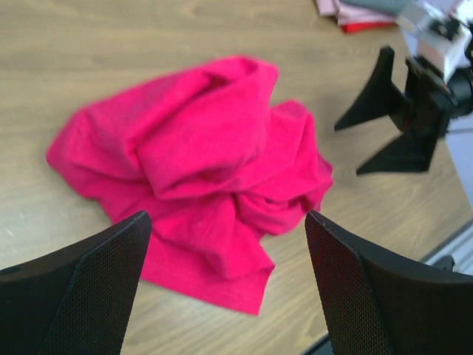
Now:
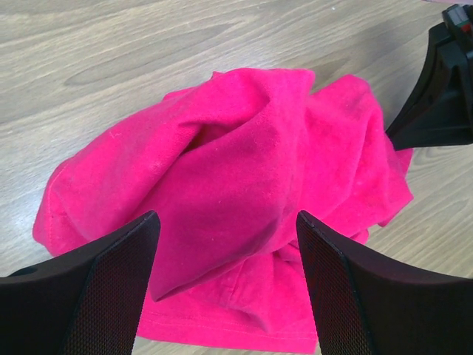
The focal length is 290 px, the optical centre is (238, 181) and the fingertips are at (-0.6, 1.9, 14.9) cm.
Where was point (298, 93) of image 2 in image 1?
[271, 74]
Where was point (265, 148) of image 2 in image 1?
[252, 96]
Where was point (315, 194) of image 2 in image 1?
[271, 158]
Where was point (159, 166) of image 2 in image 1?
[182, 96]
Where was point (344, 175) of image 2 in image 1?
[290, 151]
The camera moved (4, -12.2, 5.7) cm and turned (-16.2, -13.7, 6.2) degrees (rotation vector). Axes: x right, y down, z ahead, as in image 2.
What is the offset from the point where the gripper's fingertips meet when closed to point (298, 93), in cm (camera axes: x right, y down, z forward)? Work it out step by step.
Same point in image 1: (271, 74)
Lens distortion: small
Without the rotation = (271, 74) rotated by (16.2, 13.7, -6.2) degrees = (337, -52)
Shift in y = -52 - 93 = -145 px
Pixels from centre = -52 - 181 = -233 px
Depth = (focal length * move down - pixels from centre * move ahead) / shift = (290 * (-12.2) - (-233) * 5.7) / (-145) = (-3538 - (-1328.1)) / (-145) = -2209.9 / (-145) = 15.2 cm
Right of the camera = (x - centre x) * depth / focal length = (298 - 238) * 15.2 / 290 = 3.1 cm
Down from the camera = (y - centre y) * depth / focal length = (93 - 181) * 15.2 / 290 = -4.6 cm
From the fingertips = (right, down, depth) - fingertips = (3.1, -4.6, 15.2) - (-0.6, 1.9, 14.9) = (3.7, -6.5, 0.3) cm
Between the fingers? no
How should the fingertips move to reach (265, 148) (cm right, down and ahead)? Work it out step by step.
Same point in image 1: (252, 96)
Lens distortion: small
Without the rotation = (252, 96) rotated by (16.2, 13.7, -6.2) degrees = (315, -16)
Shift in y = -16 - 148 = -164 px
Pixels from centre = -16 - 181 = -197 px
Depth = (focal length * move down - pixels from centre * move ahead) / shift = (290 * (-12.2) - (-197) * 5.7) / (-164) = (-3538 - (-1122.9)) / (-164) = -2415.1 / (-164) = 14.7 cm
Right of the camera = (x - centre x) * depth / focal length = (265 - 238) * 14.7 / 290 = 1.4 cm
Down from the camera = (y - centre y) * depth / focal length = (148 - 181) * 14.7 / 290 = -1.7 cm
From the fingertips = (right, down, depth) - fingertips = (1.4, -1.7, 14.7) - (-0.6, 1.9, 14.9) = (2.0, -3.6, -0.2) cm
Between the fingers? no
